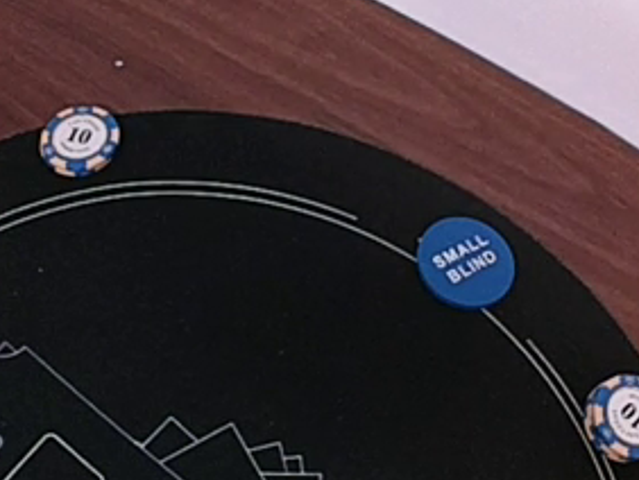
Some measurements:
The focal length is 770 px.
In this image, is the blue disc narrower than 10 cm? Answer yes or no.
Answer: Yes.
Work out how far the blue disc is from the camera's viewpoint. Tell me briefly.
Answer: Looks like 36.5 cm.
